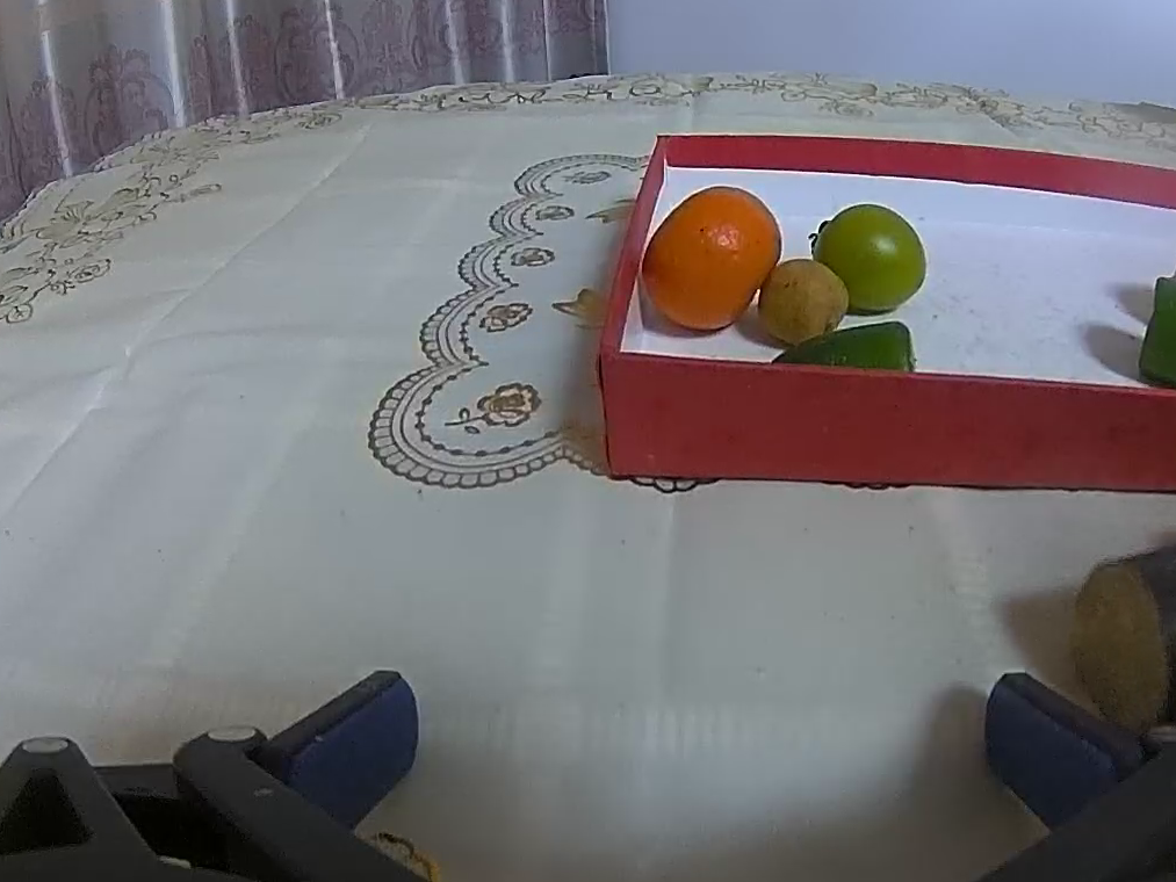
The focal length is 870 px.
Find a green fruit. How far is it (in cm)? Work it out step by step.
Pixel: (866, 243)
Opposite edges: (840, 211), (905, 301)
Size in pixels = sqrt((905 - 840)**2 + (301 - 211)**2) = 111 px
Real size ~ 3.6 cm
Distance from the camera = focal length * real size / size in pixels = 870 * 3.6 / 111 = 28.2 cm
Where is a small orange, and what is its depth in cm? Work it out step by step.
Pixel: (712, 253)
Opposite edges: (668, 318), (751, 194)
Size in pixels = sqrt((751 - 668)**2 + (318 - 194)**2) = 149 px
Real size ~ 4.6 cm
Distance from the camera = focal length * real size / size in pixels = 870 * 4.6 / 149 = 26.9 cm
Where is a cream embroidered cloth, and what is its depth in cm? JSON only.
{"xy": [247, 426], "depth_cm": 23.3}
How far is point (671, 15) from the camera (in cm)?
118.9
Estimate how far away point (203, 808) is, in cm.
7.7
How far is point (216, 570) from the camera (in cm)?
18.4
